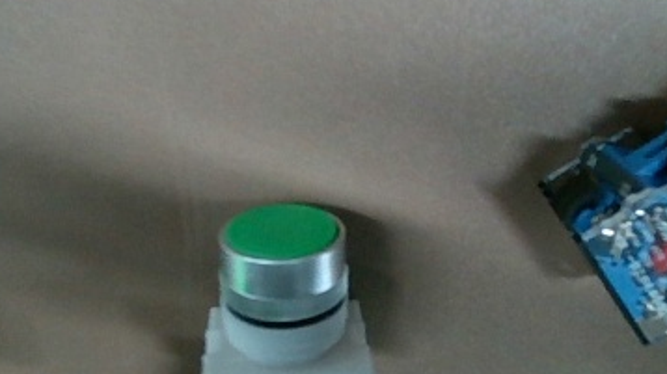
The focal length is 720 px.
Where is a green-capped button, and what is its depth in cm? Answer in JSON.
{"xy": [278, 229], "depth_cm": 15.5}
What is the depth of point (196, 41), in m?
0.15
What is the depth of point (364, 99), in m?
0.16
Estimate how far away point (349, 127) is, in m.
0.16
